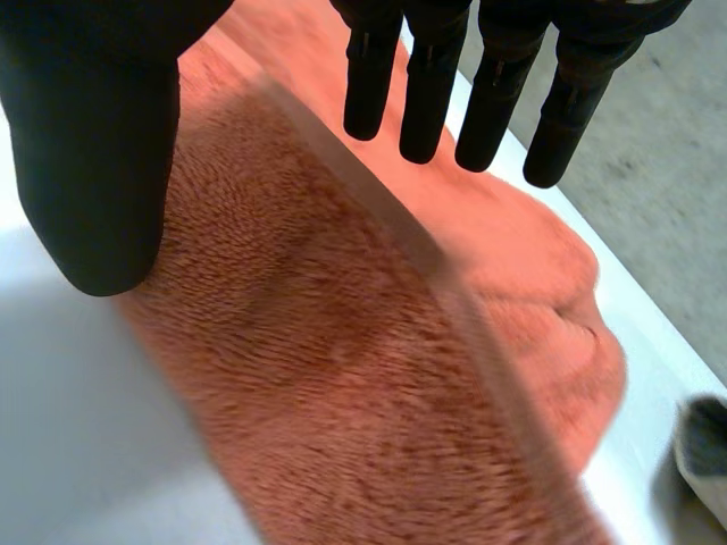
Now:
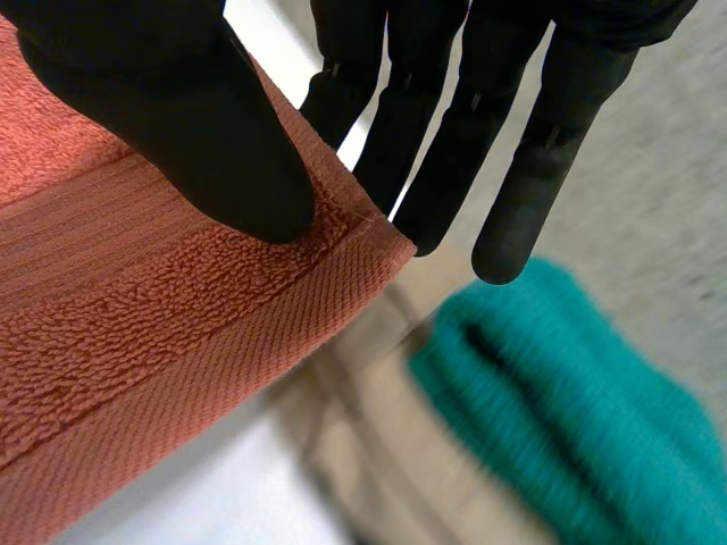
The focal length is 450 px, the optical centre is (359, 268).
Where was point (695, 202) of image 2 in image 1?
out of view
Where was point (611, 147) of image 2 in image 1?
out of view
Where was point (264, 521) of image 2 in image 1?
out of view
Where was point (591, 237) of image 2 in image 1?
out of view
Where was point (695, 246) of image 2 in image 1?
out of view
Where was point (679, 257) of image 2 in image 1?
out of view
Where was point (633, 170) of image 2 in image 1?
out of view
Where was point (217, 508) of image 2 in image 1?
out of view
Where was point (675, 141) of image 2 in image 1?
out of view
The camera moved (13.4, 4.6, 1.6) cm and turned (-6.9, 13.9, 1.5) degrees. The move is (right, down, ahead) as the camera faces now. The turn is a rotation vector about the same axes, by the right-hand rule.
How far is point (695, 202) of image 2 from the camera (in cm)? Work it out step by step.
In image 1: out of view, so can't triangulate
Depth ~ 49.7 cm
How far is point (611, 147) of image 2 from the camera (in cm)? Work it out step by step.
In image 1: out of view, so can't triangulate
Depth ~ 51.3 cm
